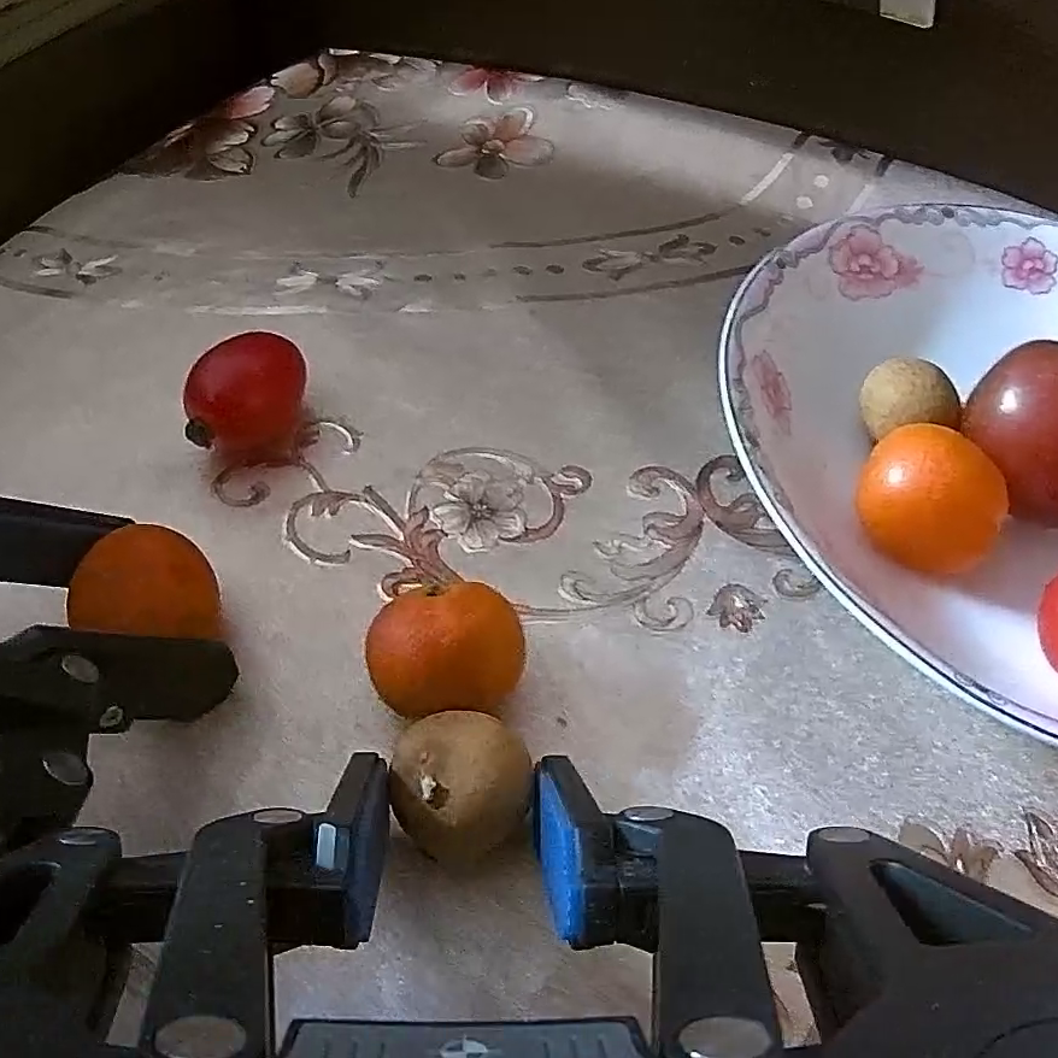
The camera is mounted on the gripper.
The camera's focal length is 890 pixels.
<question>Would a hand coming straight in from the left edge of the frame pass the small red fruit located at column 247, row 387's horizontal position before reaching the small brown fruit located at column 462, row 768's?</question>
<answer>yes</answer>
<question>If a fog effect that thickens with distance were added to this image, which of the small brown fruit located at column 462, row 768 or the small red fruit located at column 247, row 387 would stay more clearly visible?</question>
<answer>the small brown fruit</answer>
<question>Were the photo printed and hung upside down on a wall, which of the small brown fruit located at column 462, row 768 or the orange fruit located at column 930, row 497 would be seen nearer the floor?</question>
<answer>the orange fruit</answer>
<question>Say someone nudges the small red fruit located at column 247, row 387 straight toward the middle of the picture. Would it slide left or right?</question>
<answer>right</answer>
<question>After rotating the image 360 degrees, is the orange fruit located at column 930, row 497 on the right or left of the small brown fruit located at column 462, row 768?</question>
<answer>right</answer>
